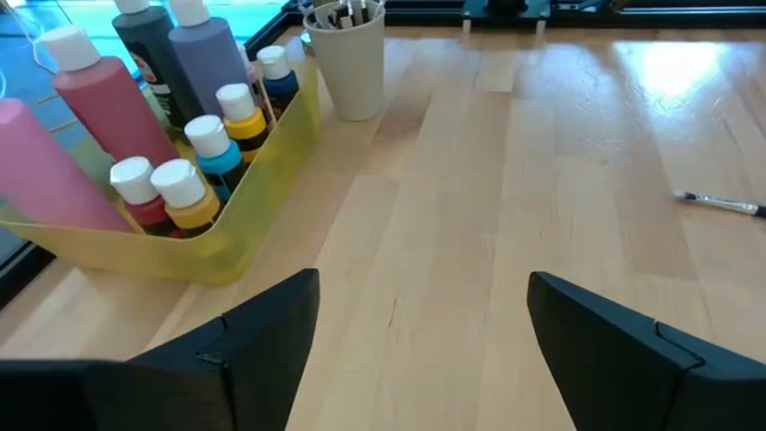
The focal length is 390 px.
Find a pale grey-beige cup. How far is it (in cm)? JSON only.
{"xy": [350, 60], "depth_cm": 39.2}
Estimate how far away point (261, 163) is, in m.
0.316
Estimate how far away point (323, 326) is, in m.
0.277
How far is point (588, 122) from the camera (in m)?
0.408
